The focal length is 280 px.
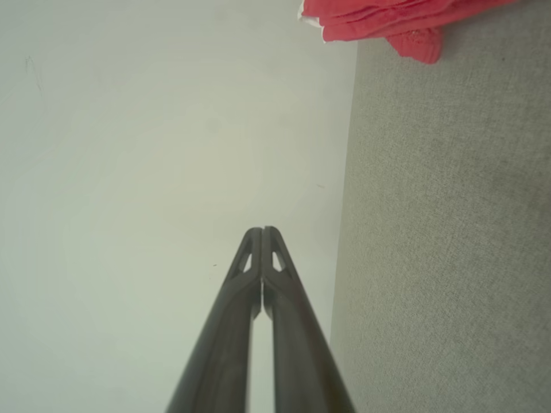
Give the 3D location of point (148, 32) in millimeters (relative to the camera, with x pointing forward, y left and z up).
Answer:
(483, 211, 289)

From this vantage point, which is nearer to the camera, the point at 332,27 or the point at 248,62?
the point at 332,27

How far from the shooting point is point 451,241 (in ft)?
0.604

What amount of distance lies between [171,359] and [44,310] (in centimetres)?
32.0

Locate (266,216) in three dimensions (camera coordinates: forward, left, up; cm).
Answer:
(60.5, 2.0, -2.2)

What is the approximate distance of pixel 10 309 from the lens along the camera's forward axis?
61.3 centimetres

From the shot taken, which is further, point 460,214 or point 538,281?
point 460,214

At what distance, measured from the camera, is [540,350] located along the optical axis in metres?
0.125

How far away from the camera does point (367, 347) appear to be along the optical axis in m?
0.322

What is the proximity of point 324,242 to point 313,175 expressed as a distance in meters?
0.158

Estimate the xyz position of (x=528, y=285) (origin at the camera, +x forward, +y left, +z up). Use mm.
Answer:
(132, -124, -38)

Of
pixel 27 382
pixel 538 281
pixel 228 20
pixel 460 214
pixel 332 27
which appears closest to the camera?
pixel 538 281

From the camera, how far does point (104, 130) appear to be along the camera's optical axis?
0.518m

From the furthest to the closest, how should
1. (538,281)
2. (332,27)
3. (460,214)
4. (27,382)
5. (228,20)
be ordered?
1. (27,382)
2. (228,20)
3. (332,27)
4. (460,214)
5. (538,281)

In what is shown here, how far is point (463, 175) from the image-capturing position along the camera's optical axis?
17.5 cm

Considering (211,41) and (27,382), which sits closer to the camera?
(211,41)

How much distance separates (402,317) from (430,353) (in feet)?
0.138

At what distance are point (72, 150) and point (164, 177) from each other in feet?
0.556

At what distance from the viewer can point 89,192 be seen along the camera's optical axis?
55.1 cm

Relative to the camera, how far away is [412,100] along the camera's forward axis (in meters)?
0.230

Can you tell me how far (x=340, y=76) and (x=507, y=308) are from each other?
485 millimetres

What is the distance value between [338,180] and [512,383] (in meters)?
0.477

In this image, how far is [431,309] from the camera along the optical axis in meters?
0.205
